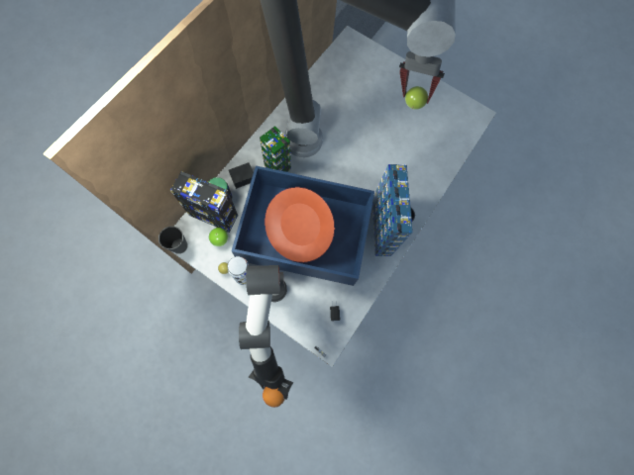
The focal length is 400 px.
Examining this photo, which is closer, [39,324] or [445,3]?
[445,3]

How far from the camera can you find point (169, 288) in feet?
6.431

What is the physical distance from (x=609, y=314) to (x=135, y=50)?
2974 millimetres

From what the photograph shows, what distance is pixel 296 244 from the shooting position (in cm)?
134.0

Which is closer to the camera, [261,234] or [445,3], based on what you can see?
[445,3]

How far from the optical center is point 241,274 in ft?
3.874

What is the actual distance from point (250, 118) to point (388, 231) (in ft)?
2.450

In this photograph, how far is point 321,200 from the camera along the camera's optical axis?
1263 millimetres

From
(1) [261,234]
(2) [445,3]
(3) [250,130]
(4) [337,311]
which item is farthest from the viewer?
(3) [250,130]

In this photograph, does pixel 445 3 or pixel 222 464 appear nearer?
pixel 445 3

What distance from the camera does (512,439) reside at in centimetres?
183.1

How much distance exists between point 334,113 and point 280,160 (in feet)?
1.152

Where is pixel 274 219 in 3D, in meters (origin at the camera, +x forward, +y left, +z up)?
(1.344, 0.141, 0.062)

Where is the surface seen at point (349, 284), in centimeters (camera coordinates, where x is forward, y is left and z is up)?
(132.8, -10.7, -15.6)

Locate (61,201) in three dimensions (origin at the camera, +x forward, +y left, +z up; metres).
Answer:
(2.065, 1.317, 0.187)

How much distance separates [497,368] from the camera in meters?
1.921

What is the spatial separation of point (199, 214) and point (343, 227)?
0.483m

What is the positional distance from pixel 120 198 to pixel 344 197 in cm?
70.1

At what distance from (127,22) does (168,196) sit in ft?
5.560

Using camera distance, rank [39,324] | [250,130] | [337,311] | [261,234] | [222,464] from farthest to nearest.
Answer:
[39,324]
[222,464]
[250,130]
[261,234]
[337,311]

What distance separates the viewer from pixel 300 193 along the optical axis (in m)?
1.287

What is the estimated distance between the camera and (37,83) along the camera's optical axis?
2263mm

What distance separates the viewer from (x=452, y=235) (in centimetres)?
211.1
